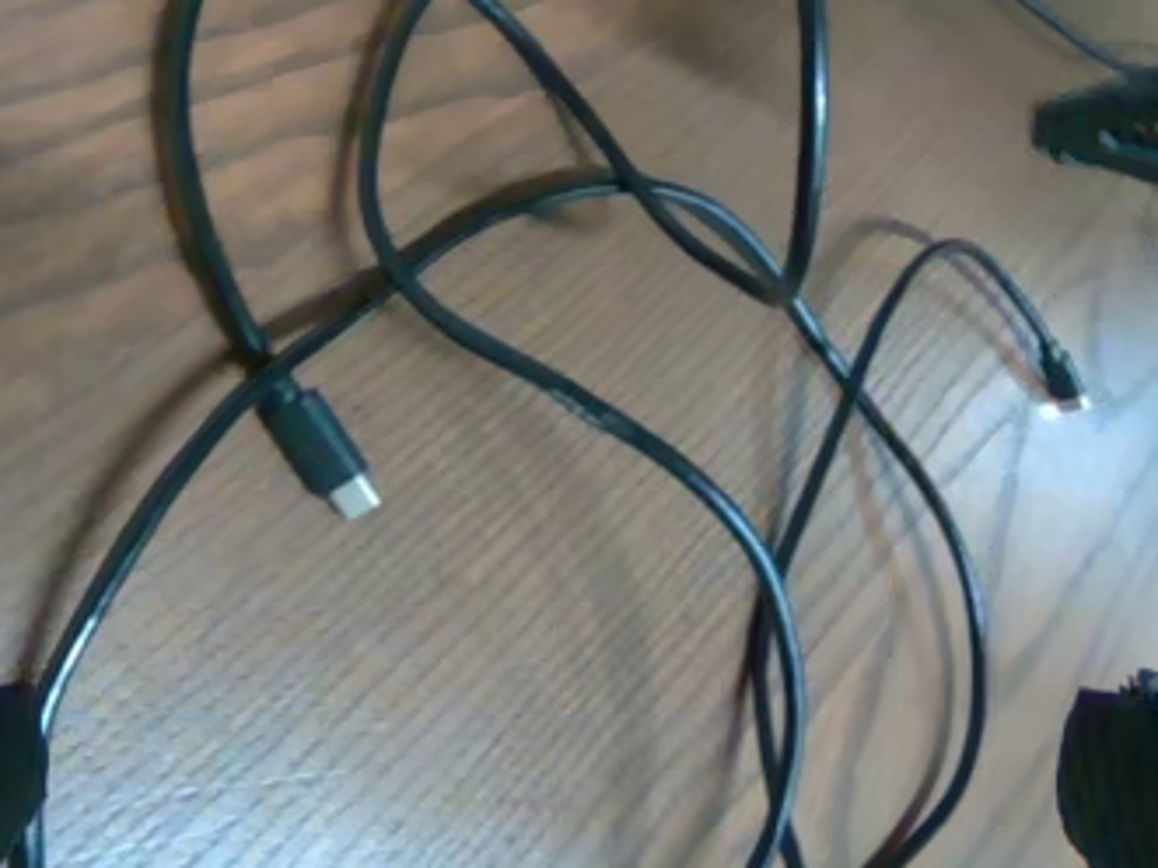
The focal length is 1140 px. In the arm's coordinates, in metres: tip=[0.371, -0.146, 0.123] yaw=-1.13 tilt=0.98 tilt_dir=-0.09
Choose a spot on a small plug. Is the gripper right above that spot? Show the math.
Small plug: pixel (323, 456)
Spot straight below the gripper: (97, 733)
Offset right in the image: about 0.035 m
Offset up in the image: about 0.052 m
Image right, in the arm's axes = (cos(yaw), sin(yaw)) = (cos(-1.13), sin(-1.13)) = (0.427, -0.904)
Image up, in the arm's axes = (-sin(yaw), cos(yaw)) = (0.904, 0.427)
Move = offset right * image right + offset up * image up = 0.035 * (0.427, -0.904) + 0.052 * (0.904, 0.427) = (0.062, -0.009) m
Target = tip + move = (0.371, -0.146) + (0.062, -0.009) = (0.433, -0.155) m
Distance to move = sqrt(0.062^2 + (-0.009)^2) = 0.063 m
Lined up (within 0.02 m)? 0.063 >= 0.02, so no
